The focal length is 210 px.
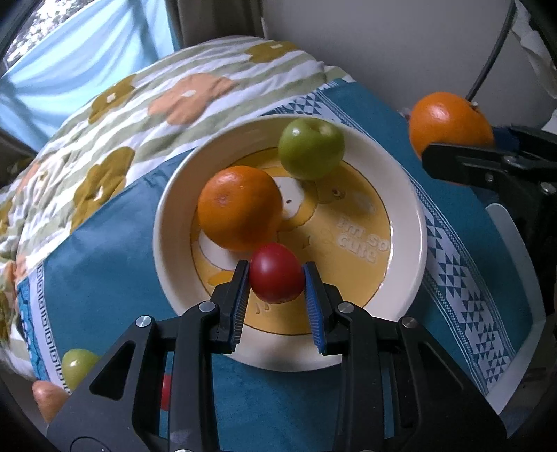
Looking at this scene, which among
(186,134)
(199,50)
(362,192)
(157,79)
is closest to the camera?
(362,192)

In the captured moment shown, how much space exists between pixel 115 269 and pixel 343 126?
0.252 meters

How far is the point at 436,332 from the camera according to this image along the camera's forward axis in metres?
0.123

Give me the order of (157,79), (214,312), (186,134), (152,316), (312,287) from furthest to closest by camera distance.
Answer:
(157,79) > (186,134) > (152,316) > (312,287) > (214,312)

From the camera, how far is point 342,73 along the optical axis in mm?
542

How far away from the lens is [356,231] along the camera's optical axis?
162 millimetres

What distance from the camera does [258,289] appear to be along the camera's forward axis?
0.106 meters

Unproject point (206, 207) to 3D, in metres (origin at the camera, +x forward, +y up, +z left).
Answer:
(0.129, 0.003, 0.044)

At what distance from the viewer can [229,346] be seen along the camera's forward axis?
6.3 cm

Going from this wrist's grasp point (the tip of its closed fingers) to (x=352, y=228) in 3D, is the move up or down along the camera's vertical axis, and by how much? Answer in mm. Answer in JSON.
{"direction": "up", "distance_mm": 22}

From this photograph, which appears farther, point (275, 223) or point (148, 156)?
point (148, 156)

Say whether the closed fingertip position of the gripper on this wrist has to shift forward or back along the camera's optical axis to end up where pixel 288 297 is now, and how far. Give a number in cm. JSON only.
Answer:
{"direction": "back", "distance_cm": 2.3}

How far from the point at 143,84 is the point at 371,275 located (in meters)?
0.977

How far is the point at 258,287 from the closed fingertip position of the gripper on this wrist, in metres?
0.027

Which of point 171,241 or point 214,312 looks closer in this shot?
point 214,312

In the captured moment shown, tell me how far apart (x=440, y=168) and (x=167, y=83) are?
0.858 metres

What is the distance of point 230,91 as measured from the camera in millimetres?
570

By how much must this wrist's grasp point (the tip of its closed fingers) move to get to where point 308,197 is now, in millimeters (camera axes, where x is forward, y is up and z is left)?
(47, 48, -26)

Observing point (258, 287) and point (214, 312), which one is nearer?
point (214, 312)

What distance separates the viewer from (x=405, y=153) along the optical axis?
201 millimetres

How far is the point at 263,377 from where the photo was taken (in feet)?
0.389

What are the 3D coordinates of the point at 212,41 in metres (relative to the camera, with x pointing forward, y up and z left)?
(0.782, 0.862, 0.327)

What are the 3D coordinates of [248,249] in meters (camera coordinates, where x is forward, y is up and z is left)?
(0.137, -0.024, 0.019)

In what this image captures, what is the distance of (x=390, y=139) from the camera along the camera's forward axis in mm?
210

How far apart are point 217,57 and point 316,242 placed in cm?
88.3

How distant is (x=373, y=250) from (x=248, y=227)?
0.098 m

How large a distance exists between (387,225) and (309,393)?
0.146m
